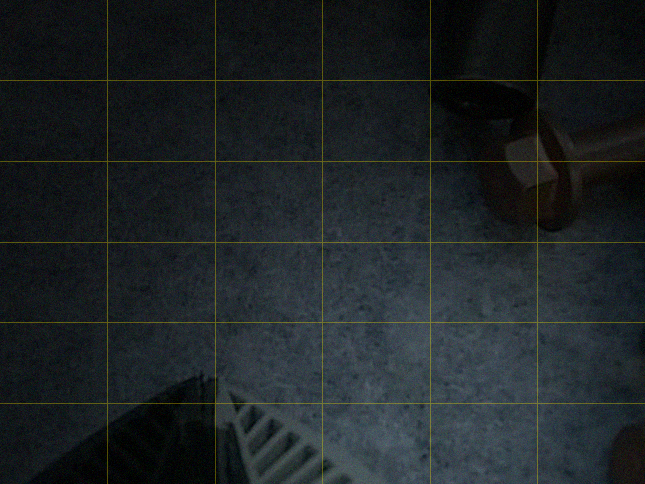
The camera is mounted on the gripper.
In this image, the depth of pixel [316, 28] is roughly 5.1 inches.
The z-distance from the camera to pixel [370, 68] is 5.1 inches.
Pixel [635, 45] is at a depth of 5.3 inches.
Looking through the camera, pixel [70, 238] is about 4.8 inches away.
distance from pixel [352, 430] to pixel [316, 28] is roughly 2.6 inches
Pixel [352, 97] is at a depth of 5.1 inches.
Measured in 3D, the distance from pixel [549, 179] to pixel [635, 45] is 1.3 inches.
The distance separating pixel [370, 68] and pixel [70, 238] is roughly 2.2 inches.
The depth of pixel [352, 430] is 4.9 inches.
